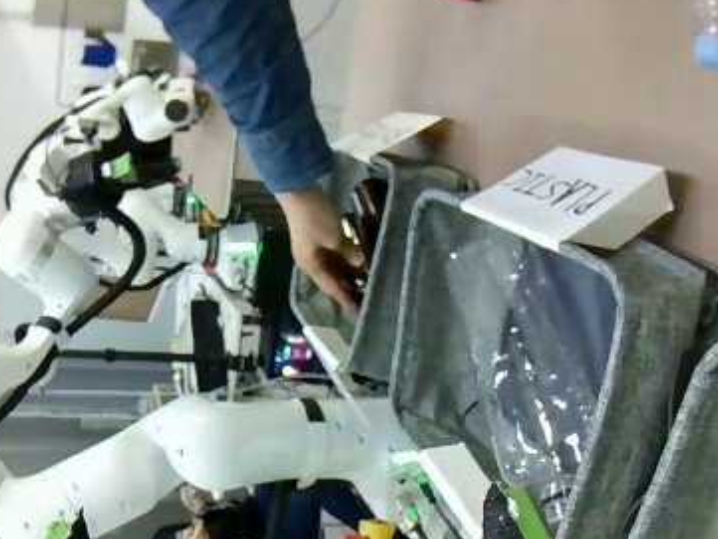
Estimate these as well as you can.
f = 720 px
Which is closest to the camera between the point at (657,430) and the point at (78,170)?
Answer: point at (657,430)
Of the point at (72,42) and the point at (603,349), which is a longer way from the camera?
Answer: point at (72,42)
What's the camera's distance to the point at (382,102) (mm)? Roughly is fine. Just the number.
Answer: 950
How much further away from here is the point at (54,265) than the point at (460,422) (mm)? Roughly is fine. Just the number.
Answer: 383
